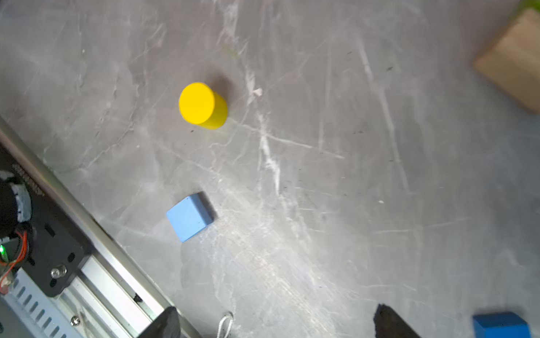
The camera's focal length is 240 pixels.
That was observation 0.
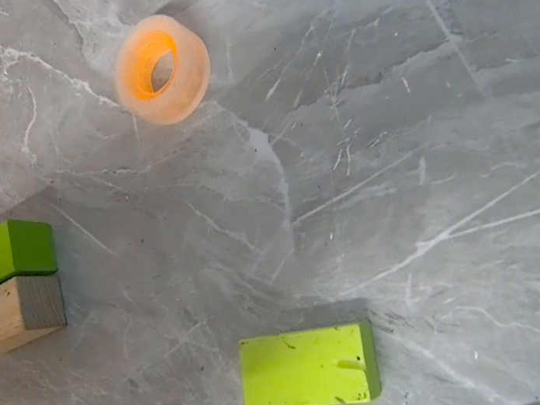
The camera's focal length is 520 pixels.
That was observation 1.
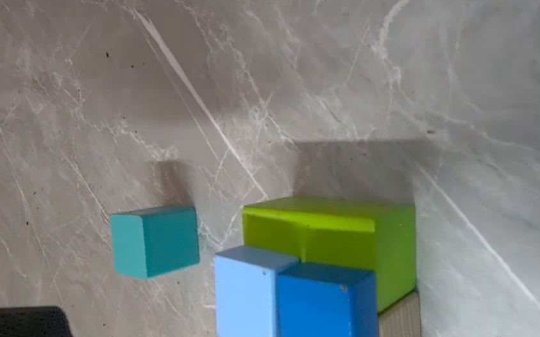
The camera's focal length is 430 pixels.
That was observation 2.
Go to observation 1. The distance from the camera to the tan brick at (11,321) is 11.6 inches.
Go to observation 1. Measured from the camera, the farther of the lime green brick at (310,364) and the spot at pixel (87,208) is the spot at pixel (87,208).
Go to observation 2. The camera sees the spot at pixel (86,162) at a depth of 12.7 inches.
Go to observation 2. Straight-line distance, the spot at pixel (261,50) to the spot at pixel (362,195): 3.1 inches.
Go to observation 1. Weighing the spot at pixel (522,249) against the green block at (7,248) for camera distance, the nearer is the spot at pixel (522,249).
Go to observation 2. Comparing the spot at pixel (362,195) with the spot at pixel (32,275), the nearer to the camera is the spot at pixel (362,195).
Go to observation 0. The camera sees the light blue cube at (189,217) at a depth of 8.5 inches.
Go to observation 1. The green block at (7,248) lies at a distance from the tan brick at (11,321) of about 1.5 inches.
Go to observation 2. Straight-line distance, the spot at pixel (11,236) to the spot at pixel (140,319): 7.8 inches.
